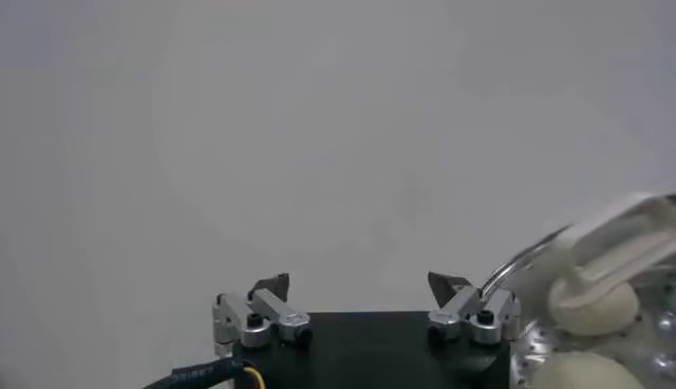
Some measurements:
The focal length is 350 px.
Please tell me the depth of the point at (660, 158) as seen from the camera. (in meters)
0.580 meters

Work out which of the point at (574, 284) and the point at (114, 128) is closer to the camera.
the point at (574, 284)

Please determine how far apart the point at (137, 284) and the point at (513, 108) are. (in meters)
0.714 meters

What is the Euclidean distance between the point at (660, 158) and the point at (297, 76)? (in meters)
0.628 meters

